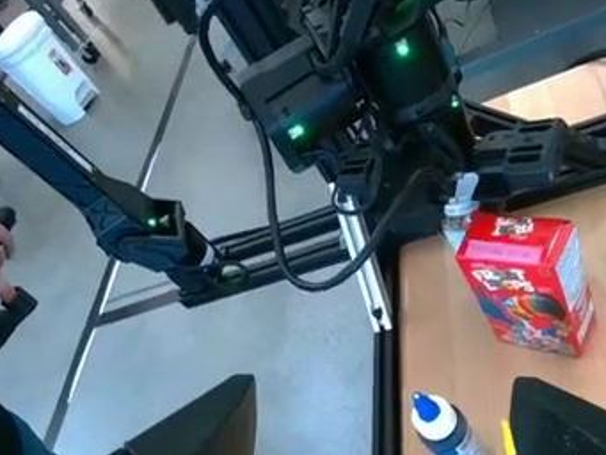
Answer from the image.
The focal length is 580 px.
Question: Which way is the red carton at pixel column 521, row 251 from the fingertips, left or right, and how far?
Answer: 115 millimeters to the right.

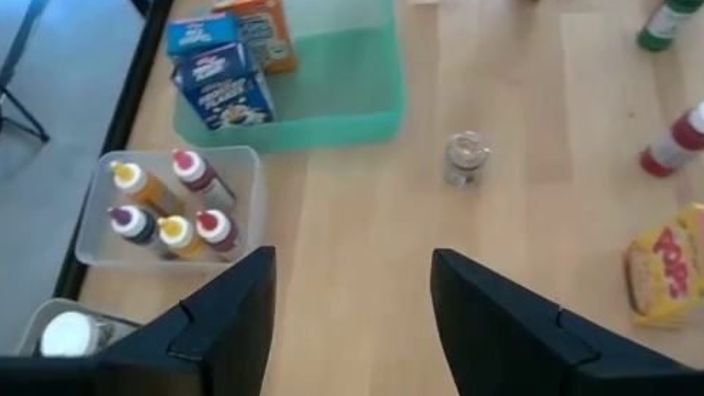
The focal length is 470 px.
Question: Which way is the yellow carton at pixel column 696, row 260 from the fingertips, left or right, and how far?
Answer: 269 millimeters to the right.

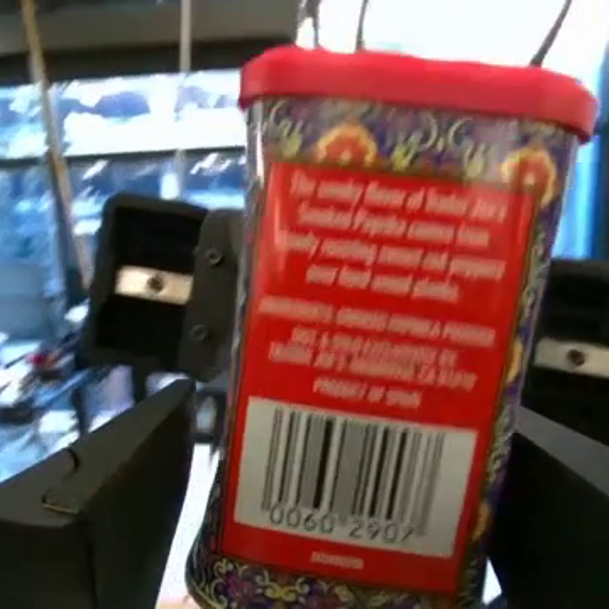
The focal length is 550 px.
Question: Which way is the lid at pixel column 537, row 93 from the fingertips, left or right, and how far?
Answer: 23 millimeters to the right.

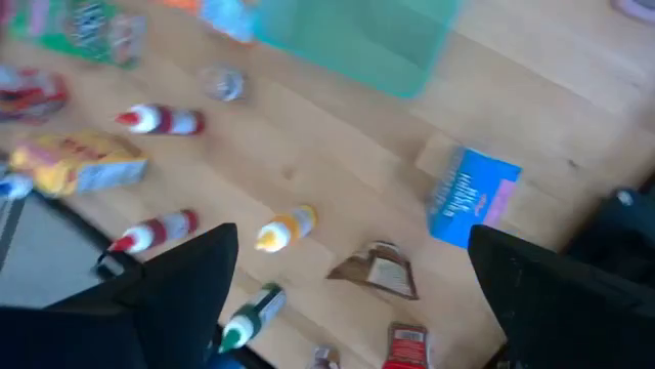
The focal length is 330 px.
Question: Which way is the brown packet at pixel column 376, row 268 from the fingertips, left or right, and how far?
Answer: 38 millimeters to the right.

